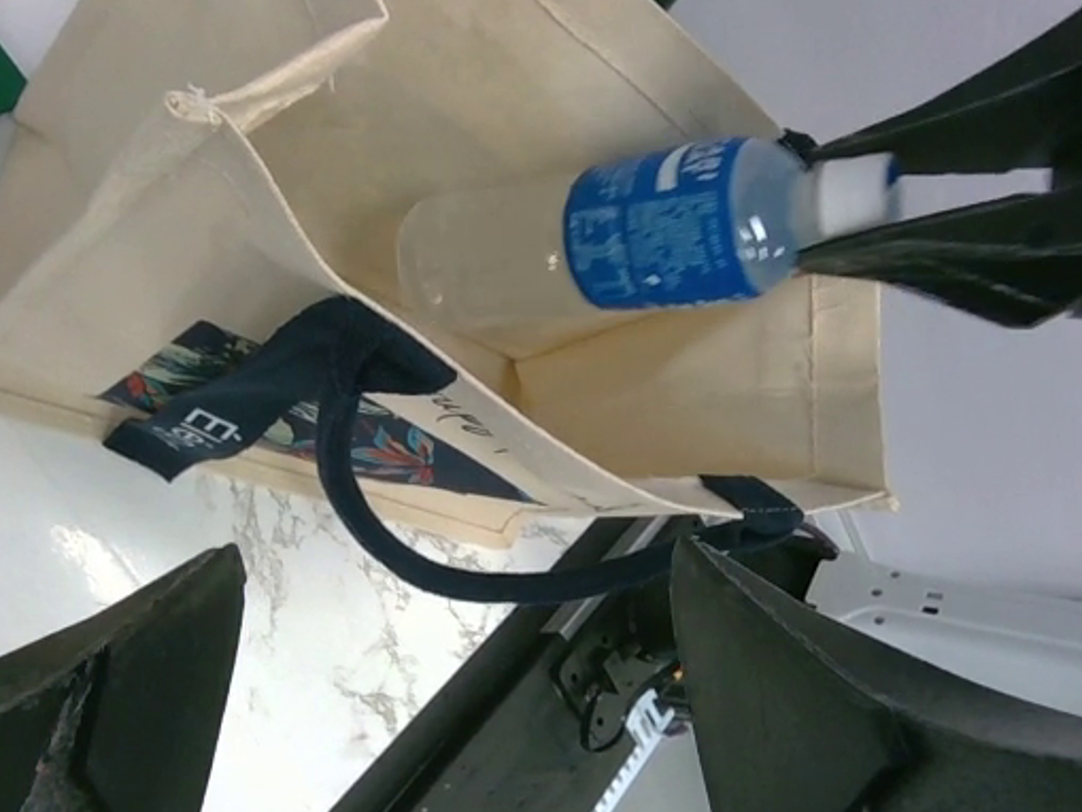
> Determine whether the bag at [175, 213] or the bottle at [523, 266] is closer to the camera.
bag
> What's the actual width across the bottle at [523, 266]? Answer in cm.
5.6
